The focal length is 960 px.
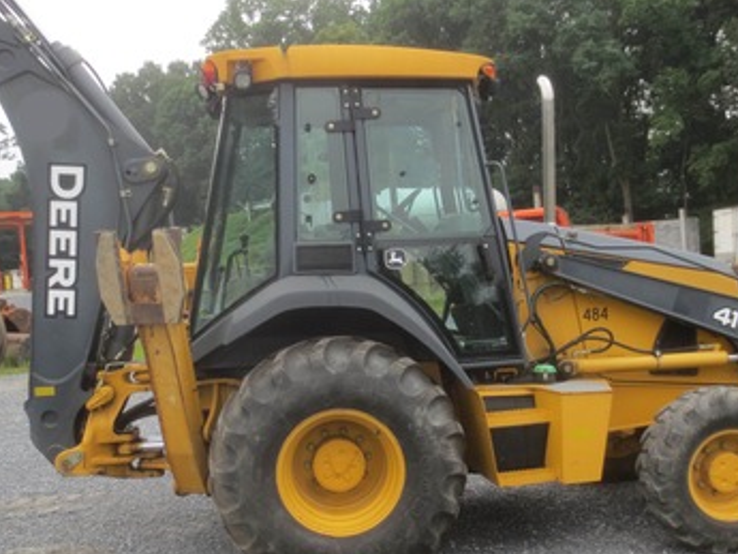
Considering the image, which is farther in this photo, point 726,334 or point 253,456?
point 726,334

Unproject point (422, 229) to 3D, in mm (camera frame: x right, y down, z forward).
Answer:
(256, -222, 4609)

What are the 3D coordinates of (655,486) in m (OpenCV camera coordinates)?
(1.35, 0.99, 4.47)

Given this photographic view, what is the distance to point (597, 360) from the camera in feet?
16.2

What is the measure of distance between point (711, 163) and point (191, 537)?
1264 inches

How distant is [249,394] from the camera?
4184 millimetres

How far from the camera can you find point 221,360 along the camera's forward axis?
4.60m

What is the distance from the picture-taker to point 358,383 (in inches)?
165

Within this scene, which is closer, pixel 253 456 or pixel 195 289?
pixel 253 456

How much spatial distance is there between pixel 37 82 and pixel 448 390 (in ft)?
8.04

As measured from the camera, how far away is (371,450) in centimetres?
437

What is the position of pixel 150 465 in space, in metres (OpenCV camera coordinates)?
(-1.06, 0.91, 4.65)

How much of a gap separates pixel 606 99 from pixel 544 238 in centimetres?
3262

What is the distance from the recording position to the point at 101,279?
13.7 feet

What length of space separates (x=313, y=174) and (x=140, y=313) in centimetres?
101

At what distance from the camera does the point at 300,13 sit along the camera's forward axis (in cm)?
5521

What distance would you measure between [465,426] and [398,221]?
1.06 meters

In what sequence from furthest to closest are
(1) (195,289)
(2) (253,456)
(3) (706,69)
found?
1. (3) (706,69)
2. (1) (195,289)
3. (2) (253,456)

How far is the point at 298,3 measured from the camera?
55244 mm

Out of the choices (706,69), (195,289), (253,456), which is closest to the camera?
(253,456)

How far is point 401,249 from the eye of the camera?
4568mm

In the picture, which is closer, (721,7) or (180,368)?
(180,368)

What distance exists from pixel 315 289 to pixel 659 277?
1.92 m
